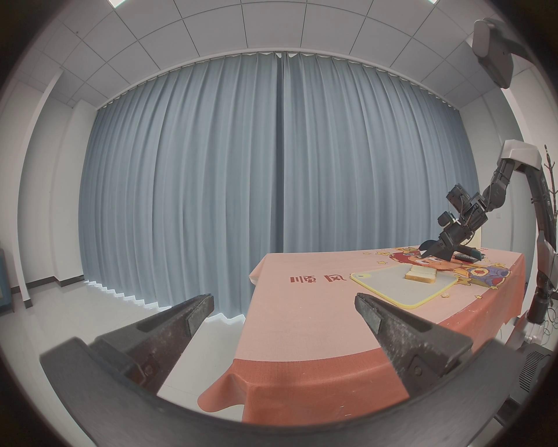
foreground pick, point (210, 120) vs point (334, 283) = point (334, 283)
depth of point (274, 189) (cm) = 116.6
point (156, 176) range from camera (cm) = 116.7
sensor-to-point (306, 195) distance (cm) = 118.3
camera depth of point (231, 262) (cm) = 119.5
